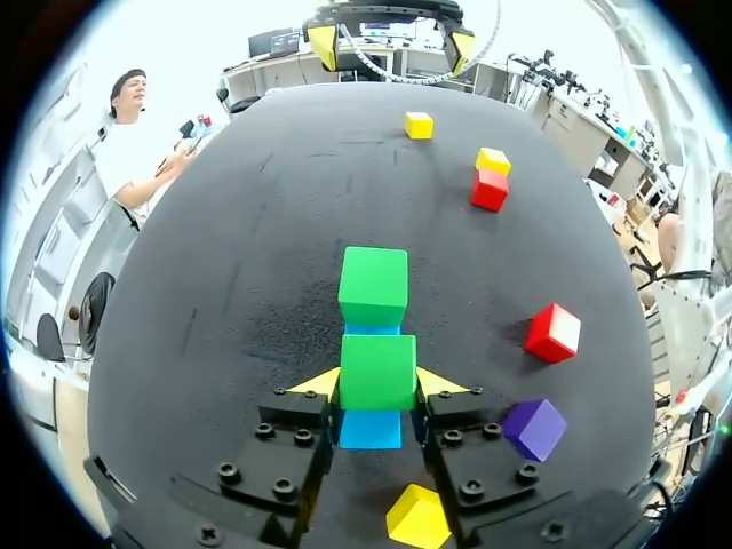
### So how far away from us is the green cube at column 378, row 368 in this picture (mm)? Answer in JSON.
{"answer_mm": 89}

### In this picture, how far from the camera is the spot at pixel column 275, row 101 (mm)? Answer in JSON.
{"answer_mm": 403}

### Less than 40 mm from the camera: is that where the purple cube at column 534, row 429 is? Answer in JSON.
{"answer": false}

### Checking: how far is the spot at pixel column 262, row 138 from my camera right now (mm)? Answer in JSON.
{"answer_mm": 297}

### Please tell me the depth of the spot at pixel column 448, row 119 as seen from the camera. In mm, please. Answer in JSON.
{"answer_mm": 334}

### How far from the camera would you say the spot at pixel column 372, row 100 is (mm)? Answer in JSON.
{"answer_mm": 373}

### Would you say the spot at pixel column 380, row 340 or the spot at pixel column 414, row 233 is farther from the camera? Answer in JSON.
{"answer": "spot at pixel column 414, row 233"}

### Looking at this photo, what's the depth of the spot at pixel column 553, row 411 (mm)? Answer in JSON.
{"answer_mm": 101}

